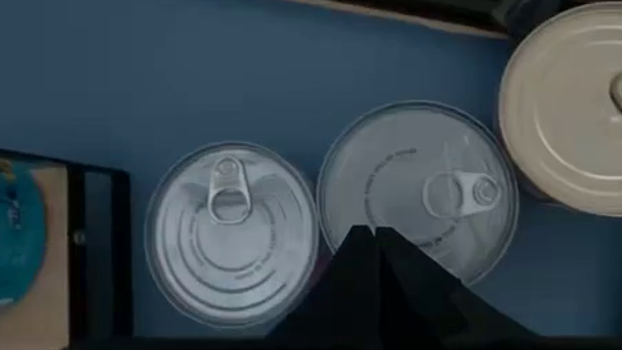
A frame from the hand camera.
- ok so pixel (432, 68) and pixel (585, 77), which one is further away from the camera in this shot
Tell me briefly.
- Looks like pixel (432, 68).
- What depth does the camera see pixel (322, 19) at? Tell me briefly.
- Around 24.3 centimeters.
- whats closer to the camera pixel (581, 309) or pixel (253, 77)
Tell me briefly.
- Looks like pixel (581, 309).
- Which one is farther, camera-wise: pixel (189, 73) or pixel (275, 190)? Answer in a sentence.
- The more distant is pixel (189, 73).
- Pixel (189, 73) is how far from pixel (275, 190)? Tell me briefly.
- Roughly 9.5 centimeters.
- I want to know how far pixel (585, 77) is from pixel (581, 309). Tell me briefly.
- Approximately 10.7 centimeters.
